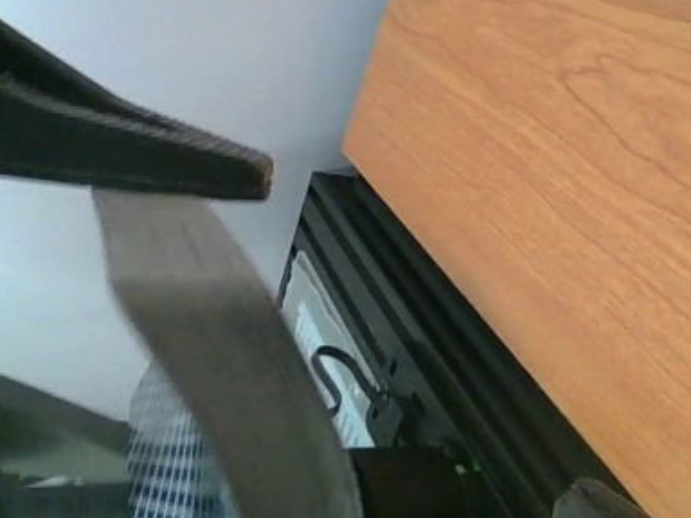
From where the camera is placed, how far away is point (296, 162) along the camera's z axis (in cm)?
57.5

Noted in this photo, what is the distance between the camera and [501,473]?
33.6 centimetres

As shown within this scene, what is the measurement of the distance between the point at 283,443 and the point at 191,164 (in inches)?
1.88

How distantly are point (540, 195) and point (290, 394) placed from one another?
0.915ft

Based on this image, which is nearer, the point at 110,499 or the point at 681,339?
the point at 110,499

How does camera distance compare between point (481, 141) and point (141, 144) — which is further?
point (481, 141)

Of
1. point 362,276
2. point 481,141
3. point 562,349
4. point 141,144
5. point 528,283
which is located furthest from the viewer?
point 362,276

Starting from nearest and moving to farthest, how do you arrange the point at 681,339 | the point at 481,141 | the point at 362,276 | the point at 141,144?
the point at 141,144 → the point at 681,339 → the point at 481,141 → the point at 362,276

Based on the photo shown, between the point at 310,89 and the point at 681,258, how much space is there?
0.348 meters

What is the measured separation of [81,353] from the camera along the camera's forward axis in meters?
0.608

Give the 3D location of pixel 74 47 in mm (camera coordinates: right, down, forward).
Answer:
(-188, -147, 473)

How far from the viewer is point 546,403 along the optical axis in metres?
0.317

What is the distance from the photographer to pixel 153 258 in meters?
0.068

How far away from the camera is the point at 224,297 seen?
0.063 m

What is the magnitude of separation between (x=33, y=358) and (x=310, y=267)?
260 mm

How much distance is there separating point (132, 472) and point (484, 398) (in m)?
0.258

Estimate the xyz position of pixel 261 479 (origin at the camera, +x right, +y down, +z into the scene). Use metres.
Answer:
(-0.008, 0.021, 0.067)

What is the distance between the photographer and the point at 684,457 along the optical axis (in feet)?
0.821

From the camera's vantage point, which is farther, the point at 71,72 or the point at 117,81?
the point at 117,81

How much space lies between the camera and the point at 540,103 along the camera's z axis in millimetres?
331

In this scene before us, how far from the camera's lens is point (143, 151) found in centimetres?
9.7

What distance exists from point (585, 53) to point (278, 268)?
370 millimetres

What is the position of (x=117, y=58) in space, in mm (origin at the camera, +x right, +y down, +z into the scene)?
(-161, -142, 486)
